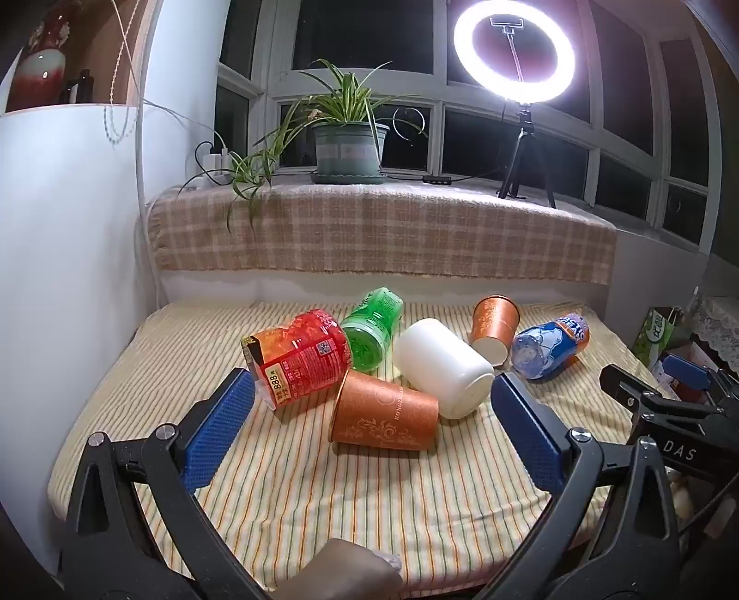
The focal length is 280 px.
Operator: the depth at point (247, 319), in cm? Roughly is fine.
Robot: 43cm.
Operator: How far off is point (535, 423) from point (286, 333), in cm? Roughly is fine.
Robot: 24cm.
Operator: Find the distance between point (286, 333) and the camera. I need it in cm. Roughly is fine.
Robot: 27cm.
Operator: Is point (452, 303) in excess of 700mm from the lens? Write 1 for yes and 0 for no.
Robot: 0
